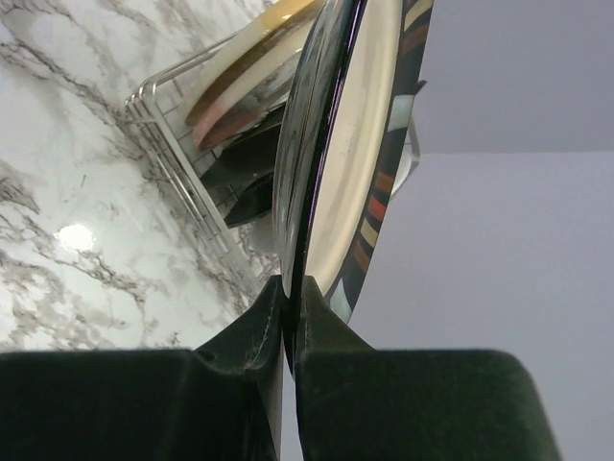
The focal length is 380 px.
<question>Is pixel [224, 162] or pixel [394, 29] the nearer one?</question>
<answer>Pixel [394, 29].</answer>
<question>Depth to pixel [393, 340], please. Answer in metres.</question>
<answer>0.474 meters.</answer>
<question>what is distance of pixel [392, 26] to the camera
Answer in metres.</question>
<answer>0.207 meters.</answer>
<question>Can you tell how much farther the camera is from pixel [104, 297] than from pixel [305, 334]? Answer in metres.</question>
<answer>0.308 meters.</answer>
